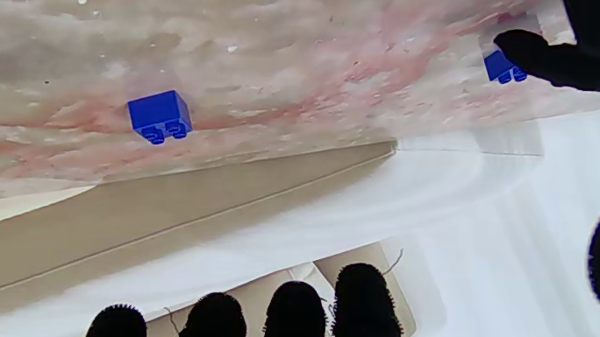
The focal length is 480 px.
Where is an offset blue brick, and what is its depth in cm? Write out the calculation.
Position in the image: (159, 111)
Opposite edges: (132, 125), (188, 111)
Apparent span = √((188 − 132)² + (125 − 111)²) = 58 px
Physical span ≈ 3.6 cm
Depth = focal length × physical span ÷ apparent span = 480 × 3.6 ÷ 58 = 29.8 cm
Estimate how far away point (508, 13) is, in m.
0.302
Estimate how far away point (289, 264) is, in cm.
51.7
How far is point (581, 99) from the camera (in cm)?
59.8
